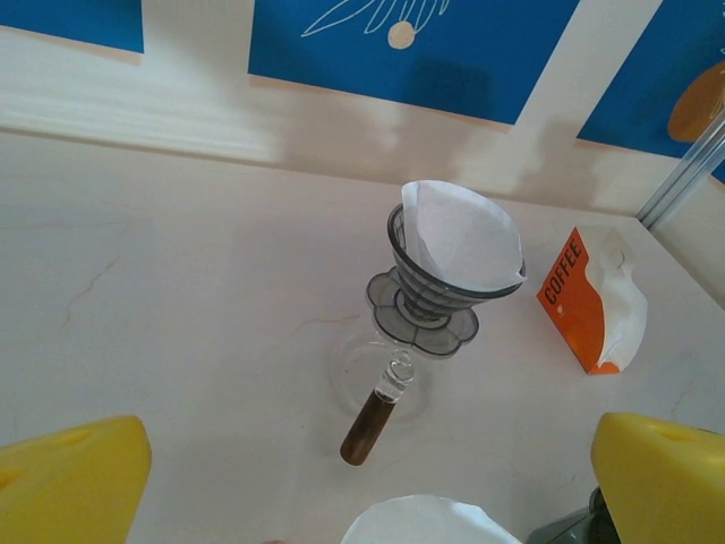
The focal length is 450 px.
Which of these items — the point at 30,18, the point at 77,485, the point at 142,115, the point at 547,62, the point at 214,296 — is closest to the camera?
the point at 77,485

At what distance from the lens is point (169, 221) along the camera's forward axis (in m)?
0.528

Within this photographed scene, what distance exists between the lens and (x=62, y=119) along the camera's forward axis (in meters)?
0.580

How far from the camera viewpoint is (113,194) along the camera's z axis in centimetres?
53.6

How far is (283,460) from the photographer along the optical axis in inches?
14.34

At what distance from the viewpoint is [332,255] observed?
0.562 meters

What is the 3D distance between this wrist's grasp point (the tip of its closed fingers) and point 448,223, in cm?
24.7

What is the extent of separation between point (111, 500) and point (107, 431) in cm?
1.3

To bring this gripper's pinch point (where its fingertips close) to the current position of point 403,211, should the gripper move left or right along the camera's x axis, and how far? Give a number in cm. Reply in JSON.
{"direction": "right", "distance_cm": 2.7}

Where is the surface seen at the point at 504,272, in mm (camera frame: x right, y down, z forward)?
(95, 1, 299)

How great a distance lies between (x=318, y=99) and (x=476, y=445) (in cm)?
48.6

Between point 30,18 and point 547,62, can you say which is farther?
point 547,62

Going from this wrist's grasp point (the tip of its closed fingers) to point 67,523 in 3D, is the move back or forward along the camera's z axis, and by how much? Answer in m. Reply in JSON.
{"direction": "back", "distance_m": 0.023}

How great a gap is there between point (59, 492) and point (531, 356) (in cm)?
52.7

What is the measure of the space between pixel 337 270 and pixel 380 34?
31.5 centimetres

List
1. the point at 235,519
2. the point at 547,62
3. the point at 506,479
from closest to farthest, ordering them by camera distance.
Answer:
the point at 235,519 → the point at 506,479 → the point at 547,62

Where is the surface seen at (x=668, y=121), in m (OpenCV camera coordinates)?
(0.530, -0.260, 0.764)

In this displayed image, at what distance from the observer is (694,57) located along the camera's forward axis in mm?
685

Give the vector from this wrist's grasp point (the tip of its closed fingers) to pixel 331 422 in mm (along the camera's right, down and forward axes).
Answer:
(-30, 100, 306)

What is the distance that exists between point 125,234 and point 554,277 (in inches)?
20.55

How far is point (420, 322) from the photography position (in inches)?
13.89

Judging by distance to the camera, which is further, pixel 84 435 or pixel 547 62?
pixel 547 62

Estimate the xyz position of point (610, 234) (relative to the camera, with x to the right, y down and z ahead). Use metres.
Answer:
(0.296, -0.045, 0.530)

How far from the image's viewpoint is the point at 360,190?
2.252 ft

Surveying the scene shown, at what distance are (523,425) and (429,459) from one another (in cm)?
11.8

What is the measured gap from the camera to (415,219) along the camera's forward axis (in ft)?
0.997

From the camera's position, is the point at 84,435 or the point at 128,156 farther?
the point at 128,156
